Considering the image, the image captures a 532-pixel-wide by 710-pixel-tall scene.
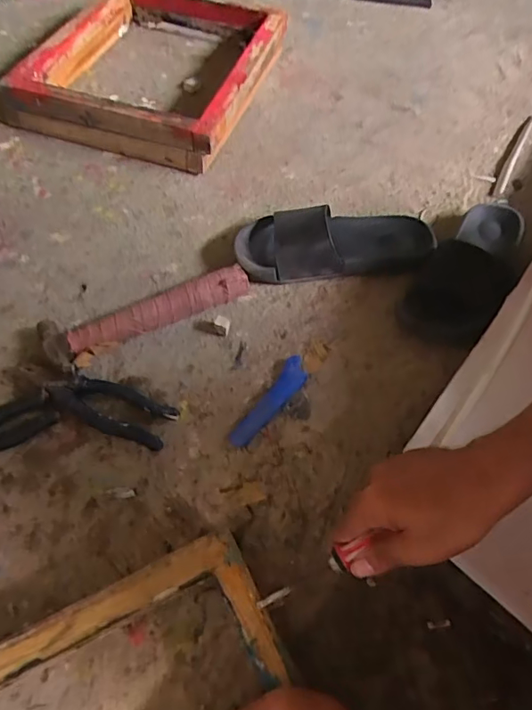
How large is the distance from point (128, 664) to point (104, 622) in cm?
5.3

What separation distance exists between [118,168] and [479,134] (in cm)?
61.8

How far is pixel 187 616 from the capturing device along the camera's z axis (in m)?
0.465

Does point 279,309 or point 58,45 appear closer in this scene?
point 279,309

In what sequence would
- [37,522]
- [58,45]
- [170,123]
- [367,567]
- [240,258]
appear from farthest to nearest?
[58,45], [170,123], [240,258], [37,522], [367,567]

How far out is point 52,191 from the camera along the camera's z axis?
0.748 meters

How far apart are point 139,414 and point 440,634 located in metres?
0.365

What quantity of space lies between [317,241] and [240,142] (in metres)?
0.292

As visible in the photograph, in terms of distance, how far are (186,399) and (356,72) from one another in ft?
2.450

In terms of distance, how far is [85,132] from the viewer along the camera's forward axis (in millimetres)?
771

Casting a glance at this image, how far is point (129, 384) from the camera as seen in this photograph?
0.589 metres

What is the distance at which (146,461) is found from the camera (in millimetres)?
534

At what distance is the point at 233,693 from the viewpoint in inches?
17.15

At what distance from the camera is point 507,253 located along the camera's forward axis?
26.72 inches

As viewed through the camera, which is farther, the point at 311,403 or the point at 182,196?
the point at 182,196

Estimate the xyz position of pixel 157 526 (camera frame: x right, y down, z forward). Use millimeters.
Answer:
(-108, 170, 504)

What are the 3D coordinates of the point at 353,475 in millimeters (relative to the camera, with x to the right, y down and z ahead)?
(92, 128, 545)

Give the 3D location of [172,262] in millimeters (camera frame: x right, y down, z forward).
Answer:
(-129, -127, 694)

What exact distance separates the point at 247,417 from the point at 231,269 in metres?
0.200

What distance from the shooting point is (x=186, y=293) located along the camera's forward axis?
627 mm

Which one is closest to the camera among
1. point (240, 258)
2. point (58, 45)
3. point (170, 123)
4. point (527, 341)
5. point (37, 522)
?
point (37, 522)

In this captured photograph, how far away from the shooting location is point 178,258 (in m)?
0.700

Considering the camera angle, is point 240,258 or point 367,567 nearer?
point 367,567
